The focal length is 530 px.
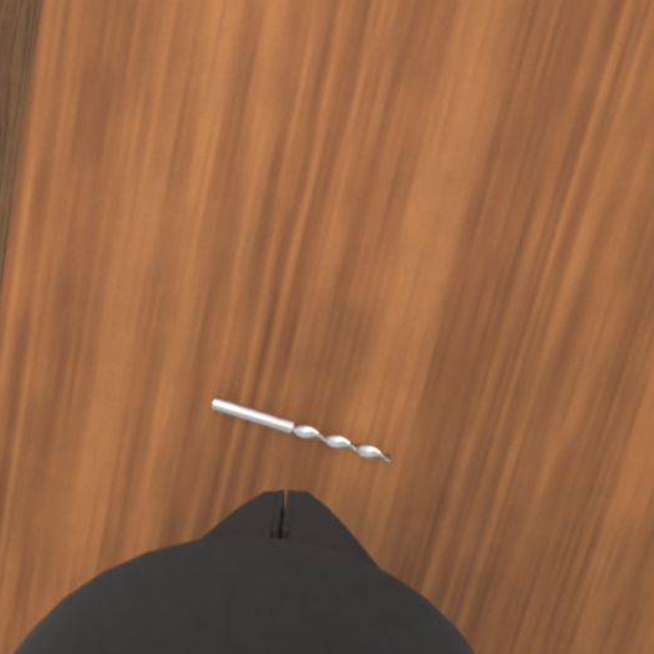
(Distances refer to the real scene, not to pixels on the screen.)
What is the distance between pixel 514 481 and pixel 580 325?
64 mm

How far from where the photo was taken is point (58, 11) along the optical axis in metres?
0.170

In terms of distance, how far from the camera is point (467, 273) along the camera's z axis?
188 millimetres

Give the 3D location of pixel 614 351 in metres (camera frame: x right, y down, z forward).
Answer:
(0.107, 0.009, 0.195)

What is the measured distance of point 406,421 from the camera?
198 mm

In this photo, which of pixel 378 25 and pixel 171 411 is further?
pixel 171 411

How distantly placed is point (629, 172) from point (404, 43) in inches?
3.56

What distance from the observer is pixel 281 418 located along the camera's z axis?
19.3 centimetres

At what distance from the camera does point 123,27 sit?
171 mm

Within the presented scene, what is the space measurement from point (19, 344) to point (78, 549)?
81 millimetres

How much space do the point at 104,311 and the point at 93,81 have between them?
77mm

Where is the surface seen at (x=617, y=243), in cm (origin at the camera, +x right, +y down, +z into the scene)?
(10.4, -3.0, 18.8)

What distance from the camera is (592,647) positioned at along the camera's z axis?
21.7 centimetres

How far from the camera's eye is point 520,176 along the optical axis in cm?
18.3

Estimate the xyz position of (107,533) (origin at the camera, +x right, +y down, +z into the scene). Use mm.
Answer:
(-84, 79, 202)

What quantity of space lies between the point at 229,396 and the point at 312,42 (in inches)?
4.94

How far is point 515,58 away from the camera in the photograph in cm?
17.6

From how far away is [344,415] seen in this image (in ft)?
0.645

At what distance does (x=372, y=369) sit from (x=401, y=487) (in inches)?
1.89
